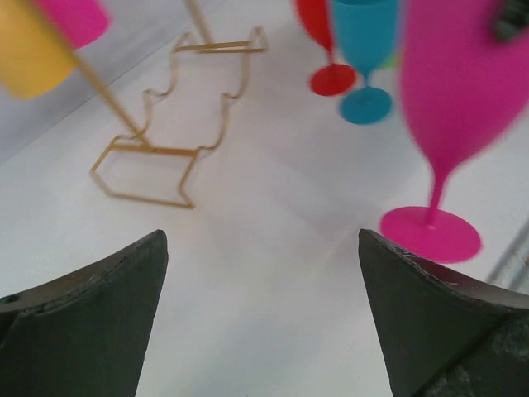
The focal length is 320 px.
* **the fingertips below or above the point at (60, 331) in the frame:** Above.
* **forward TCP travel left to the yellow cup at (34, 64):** 9 in.
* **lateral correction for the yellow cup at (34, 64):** Left.
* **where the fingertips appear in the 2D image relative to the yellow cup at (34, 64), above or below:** Below.
